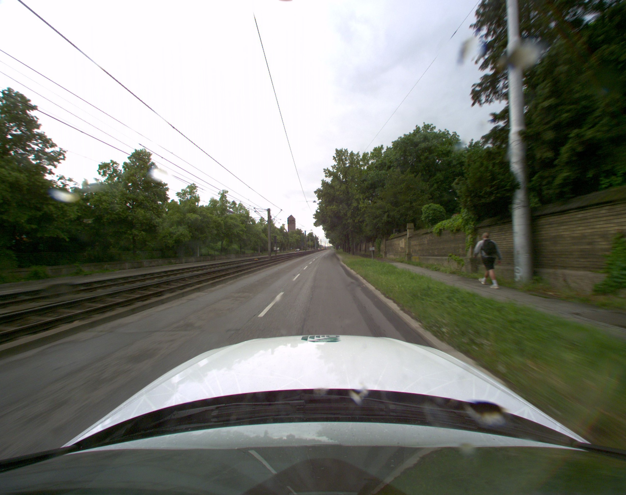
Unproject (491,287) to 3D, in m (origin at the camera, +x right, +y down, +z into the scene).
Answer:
(5.41, 1.28, 7.28)

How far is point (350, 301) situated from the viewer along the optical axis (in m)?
6.63

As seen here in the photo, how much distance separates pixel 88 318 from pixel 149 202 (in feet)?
83.6

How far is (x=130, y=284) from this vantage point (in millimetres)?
10462

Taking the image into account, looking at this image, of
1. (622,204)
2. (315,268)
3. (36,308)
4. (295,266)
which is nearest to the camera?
(622,204)

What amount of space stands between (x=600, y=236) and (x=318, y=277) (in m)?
9.61

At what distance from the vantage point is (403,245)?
68.0 feet

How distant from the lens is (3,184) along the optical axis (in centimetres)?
1415

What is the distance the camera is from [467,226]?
34.1 ft

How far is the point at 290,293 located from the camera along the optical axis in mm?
8067

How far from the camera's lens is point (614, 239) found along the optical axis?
508 centimetres

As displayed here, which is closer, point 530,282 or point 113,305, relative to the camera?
point 113,305

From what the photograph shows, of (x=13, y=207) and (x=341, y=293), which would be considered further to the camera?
(x=13, y=207)

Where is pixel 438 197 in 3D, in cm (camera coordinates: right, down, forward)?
(1559, -614, 3007)

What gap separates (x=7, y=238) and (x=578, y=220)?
94.9ft

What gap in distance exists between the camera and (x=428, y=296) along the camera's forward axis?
5.57m

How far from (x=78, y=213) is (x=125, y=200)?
6369mm

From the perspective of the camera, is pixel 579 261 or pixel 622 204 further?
pixel 579 261

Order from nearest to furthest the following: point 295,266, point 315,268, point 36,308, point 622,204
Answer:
point 622,204 → point 36,308 → point 315,268 → point 295,266

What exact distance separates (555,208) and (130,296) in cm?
1338

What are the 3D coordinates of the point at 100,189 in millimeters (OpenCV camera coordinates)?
(-21970, -5627, 23703)

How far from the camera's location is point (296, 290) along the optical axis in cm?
851

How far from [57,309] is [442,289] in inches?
403
